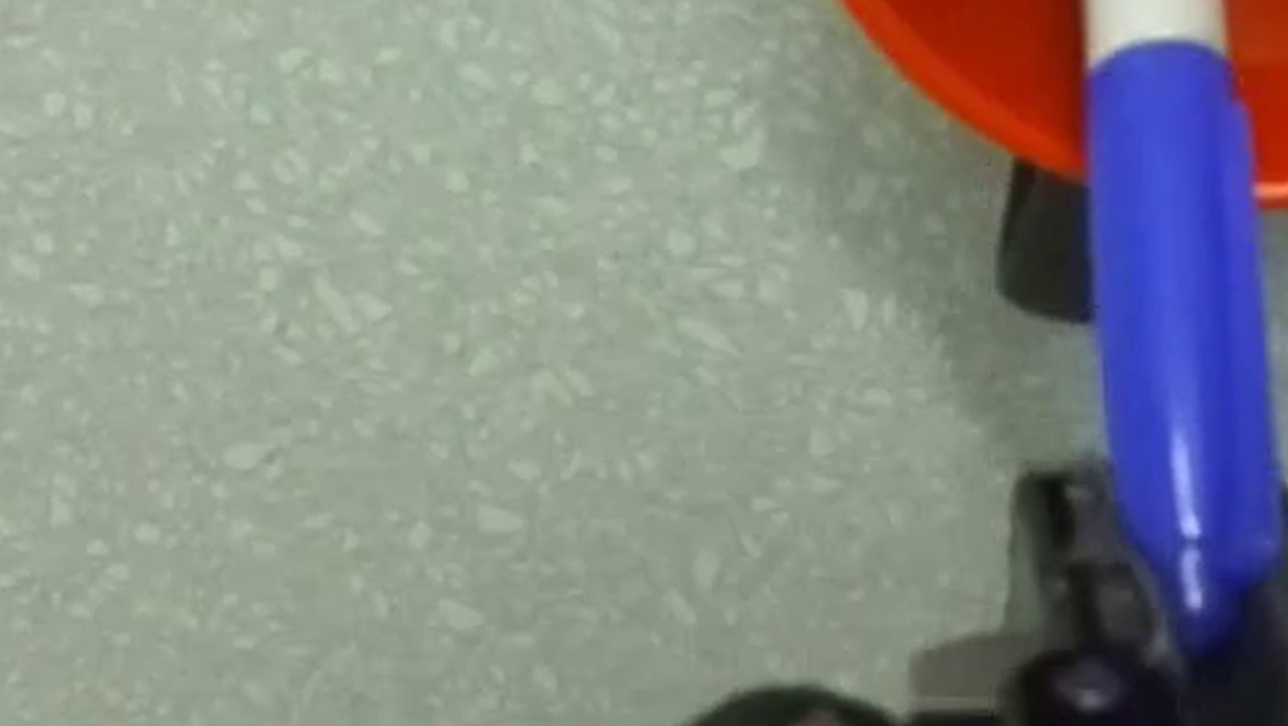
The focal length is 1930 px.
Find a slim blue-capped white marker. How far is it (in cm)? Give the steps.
Location: (1171, 180)
Endpoints: (1087, 49), (1223, 38)
Size in pixels = sqrt((1223 - 1087)^2 + (49 - 38)^2) = 136 px
Real size: about 1.2 cm
Depth = focal length * real size / size in pixels = 1930 * 1.2 / 136 = 17.0 cm
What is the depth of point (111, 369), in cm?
31.1
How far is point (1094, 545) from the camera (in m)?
0.15
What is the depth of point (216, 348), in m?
0.31
